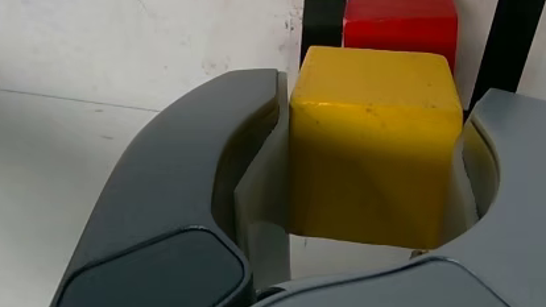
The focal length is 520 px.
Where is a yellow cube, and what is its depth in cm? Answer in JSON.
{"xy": [375, 116], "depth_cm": 11.0}
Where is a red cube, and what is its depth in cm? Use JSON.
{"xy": [404, 17], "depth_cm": 18.0}
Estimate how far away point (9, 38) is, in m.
0.254
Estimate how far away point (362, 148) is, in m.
0.112
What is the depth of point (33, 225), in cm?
32.4
